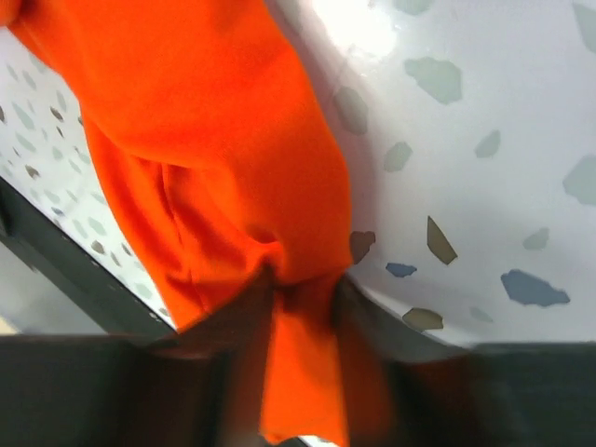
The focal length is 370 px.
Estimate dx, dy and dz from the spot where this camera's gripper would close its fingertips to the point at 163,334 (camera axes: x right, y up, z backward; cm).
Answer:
(-11.4, -6.8, -14.8)

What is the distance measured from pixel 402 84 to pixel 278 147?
0.127 ft

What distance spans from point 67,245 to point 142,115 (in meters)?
0.25

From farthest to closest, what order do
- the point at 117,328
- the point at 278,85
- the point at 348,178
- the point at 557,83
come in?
the point at 117,328 → the point at 348,178 → the point at 278,85 → the point at 557,83

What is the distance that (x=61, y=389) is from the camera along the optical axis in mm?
31

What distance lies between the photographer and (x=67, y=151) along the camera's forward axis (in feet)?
0.74

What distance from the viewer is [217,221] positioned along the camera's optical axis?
0.456 feet

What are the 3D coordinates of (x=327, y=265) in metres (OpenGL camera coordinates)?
(0.007, -0.012, -0.125)

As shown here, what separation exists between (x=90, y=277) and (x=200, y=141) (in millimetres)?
265

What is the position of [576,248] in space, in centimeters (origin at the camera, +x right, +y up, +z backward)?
(7.5, -0.5, -9.9)

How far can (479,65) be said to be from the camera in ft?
0.29

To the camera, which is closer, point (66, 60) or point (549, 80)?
point (549, 80)

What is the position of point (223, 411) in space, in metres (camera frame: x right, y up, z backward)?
(-0.013, -0.029, -0.059)

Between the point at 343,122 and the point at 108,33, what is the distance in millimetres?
79

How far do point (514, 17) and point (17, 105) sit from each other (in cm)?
27.5

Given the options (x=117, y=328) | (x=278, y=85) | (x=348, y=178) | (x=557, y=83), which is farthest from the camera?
(x=117, y=328)

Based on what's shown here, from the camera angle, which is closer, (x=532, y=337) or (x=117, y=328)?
(x=532, y=337)

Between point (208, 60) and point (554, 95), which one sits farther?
point (208, 60)

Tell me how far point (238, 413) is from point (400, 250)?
0.08 meters

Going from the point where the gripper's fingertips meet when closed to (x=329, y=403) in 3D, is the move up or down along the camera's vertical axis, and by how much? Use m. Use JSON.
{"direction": "down", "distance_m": 0.056}

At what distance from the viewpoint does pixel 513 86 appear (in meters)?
0.09

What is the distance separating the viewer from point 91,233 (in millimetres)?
274

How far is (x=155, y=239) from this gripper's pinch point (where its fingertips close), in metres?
0.07

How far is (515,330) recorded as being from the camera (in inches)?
4.86

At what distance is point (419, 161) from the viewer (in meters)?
0.11

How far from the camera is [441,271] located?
12.7 cm

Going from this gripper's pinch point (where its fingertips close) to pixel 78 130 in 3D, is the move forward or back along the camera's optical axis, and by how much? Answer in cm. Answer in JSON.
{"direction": "forward", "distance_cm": 5.6}
